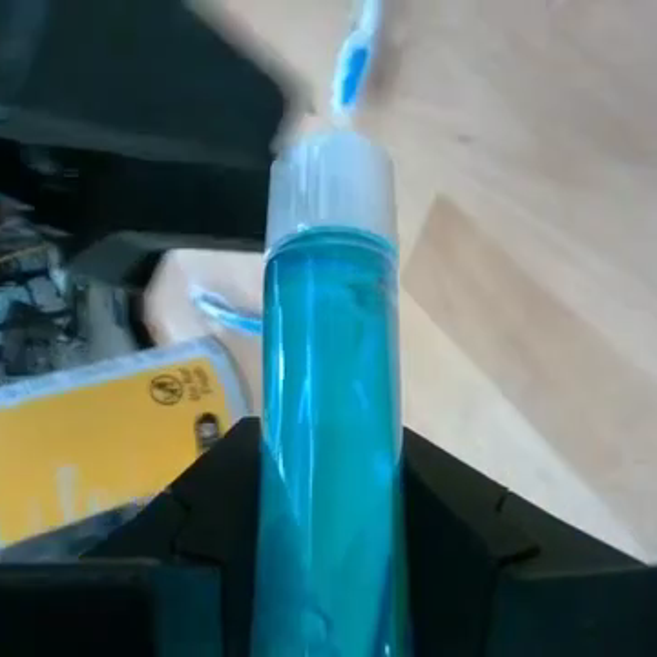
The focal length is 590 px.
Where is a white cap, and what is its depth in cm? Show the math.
Location: (333, 172)
Opposite edges: (270, 192), (390, 186)
Size in pixels = sqrt((390 - 270)^2 + (192 - 186)^2) = 120 px
Physical size: about 2.0 cm
Distance from the camera = focal length * physical size / size in pixels = 590 * 2.0 / 120 = 9.8 cm
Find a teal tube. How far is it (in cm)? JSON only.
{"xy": [333, 572], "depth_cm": 6.9}
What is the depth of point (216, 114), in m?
0.082
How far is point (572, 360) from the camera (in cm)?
20.0
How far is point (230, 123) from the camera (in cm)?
8.2
